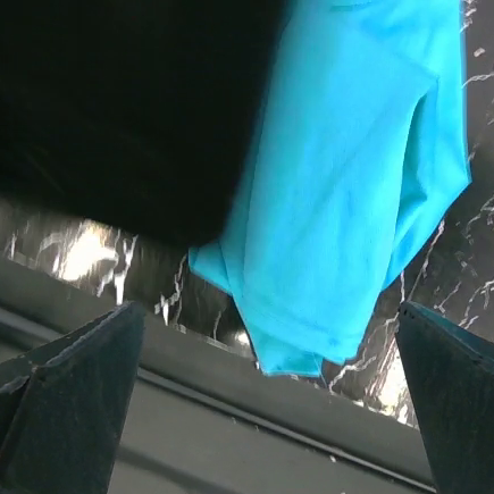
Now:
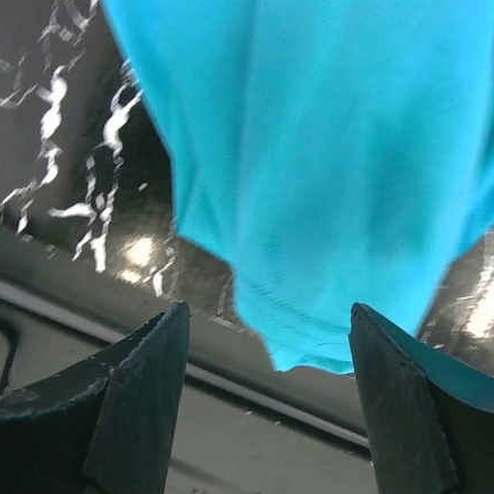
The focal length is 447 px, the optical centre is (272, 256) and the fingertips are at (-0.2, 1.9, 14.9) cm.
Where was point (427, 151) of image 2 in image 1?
[369, 203]
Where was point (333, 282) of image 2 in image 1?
[313, 289]
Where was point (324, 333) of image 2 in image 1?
[305, 329]
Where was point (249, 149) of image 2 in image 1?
[258, 205]
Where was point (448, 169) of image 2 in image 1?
[380, 218]
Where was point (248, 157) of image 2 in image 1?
[256, 210]
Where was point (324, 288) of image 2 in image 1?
[306, 294]
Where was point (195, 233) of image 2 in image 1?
[205, 268]
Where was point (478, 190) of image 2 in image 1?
[395, 240]
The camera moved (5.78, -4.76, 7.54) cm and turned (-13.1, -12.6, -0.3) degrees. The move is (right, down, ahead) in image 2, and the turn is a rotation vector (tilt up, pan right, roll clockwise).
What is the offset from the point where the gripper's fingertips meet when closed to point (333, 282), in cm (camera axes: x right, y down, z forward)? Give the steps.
Match in image 1: (313, 289)
Lens distortion: small
Corrected for the turn = (313, 289) rotated by (13.1, 12.6, 0.3) degrees = (417, 185)
Shift in y = 185 - 282 = -97 px
Pixels from centre = 185 - 256 = -71 px
Depth = (focal length * move down - pixels from centre * move ahead) / shift = (447 * (-4.76) - (-71) * 7.54) / (-97) = (-2127.72 - (-535.34)) / (-97) = -1592.38 / (-97) = 16.4 cm
Right of the camera = (x - centre x) * depth / focal length = (333 - 272) * 16.4 / 447 = 2.2 cm
Down from the camera = (y - centre y) * depth / focal length = (282 - 256) * 16.4 / 447 = 1.0 cm
From the fingertips = (right, down, depth) - fingertips = (2.2, 1.0, 16.4) - (-0.2, 1.9, 14.9) = (2.4, -0.9, 1.5) cm
Would closing now pinch that exact spot? no
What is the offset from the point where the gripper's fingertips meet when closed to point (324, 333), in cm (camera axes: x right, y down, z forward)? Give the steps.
Match in image 1: (305, 329)
Lens distortion: small
Corrected for the turn = (305, 329) rotated by (13.1, 12.6, 0.3) degrees = (406, 227)
Shift in y = 227 - 333 = -106 px
Pixels from centre = 227 - 256 = -29 px
Depth = (focal length * move down - pixels from centre * move ahead) / shift = (447 * (-4.76) - (-29) * 7.54) / (-106) = (-2127.72 - (-218.66)) / (-106) = -1909.06 / (-106) = 18.0 cm
Right of the camera = (x - centre x) * depth / focal length = (324 - 272) * 18.0 / 447 = 2.1 cm
Down from the camera = (y - centre y) * depth / focal length = (333 - 256) * 18.0 / 447 = 3.1 cm
From the fingertips = (right, down, depth) - fingertips = (2.1, 3.1, 18.0) - (-0.2, 1.9, 14.9) = (2.3, 1.2, 3.1) cm
Would closing now pinch that exact spot? no
